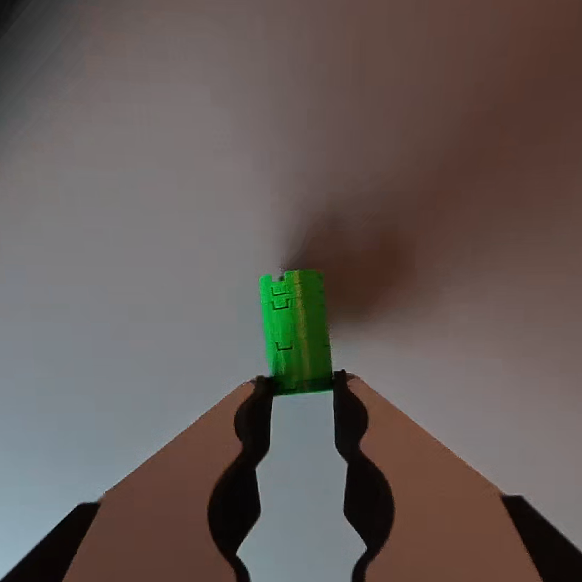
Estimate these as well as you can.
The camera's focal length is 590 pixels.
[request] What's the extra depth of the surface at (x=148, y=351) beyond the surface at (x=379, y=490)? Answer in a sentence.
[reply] I'd say 7.1 cm.
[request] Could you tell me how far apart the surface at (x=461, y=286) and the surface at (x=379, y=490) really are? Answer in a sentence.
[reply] That's roughly 7.9 cm.
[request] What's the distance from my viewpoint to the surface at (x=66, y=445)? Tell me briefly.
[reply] About 17.0 cm.
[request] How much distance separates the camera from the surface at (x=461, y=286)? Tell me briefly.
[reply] Close to 15.8 cm.
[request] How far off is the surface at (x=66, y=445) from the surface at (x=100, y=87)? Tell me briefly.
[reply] Estimated: 9.4 cm.
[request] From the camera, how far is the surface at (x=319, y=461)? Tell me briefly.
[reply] Depth: 16.9 cm.
